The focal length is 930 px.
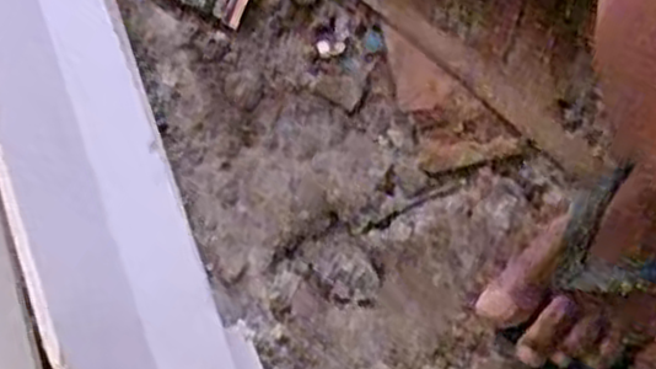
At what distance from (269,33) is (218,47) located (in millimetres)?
36

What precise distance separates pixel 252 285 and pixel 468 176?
158 mm

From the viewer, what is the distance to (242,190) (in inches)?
23.73

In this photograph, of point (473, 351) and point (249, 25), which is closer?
point (473, 351)

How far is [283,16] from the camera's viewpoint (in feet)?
2.085

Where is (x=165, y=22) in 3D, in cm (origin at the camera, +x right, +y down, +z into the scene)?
(-11.0, -10.9, 62.7)

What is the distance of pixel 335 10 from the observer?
0.639 meters

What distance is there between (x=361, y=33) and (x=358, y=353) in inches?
8.52

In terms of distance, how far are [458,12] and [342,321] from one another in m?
0.221

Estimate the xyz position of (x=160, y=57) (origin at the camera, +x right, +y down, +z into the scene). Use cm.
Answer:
(-11.2, -8.5, 62.1)

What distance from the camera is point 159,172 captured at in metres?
0.535

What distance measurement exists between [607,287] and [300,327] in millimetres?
190

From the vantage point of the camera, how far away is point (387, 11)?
636mm

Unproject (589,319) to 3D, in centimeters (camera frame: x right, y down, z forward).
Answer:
(15.7, 8.1, 56.2)

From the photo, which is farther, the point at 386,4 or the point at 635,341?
the point at 386,4

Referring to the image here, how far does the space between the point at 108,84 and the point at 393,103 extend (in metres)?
0.193

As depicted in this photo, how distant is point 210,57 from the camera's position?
0.625m

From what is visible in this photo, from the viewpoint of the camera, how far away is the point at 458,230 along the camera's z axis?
0.600 meters

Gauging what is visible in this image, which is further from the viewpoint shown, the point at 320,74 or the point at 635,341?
the point at 320,74

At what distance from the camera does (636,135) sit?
595mm

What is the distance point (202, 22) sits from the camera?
63.1cm
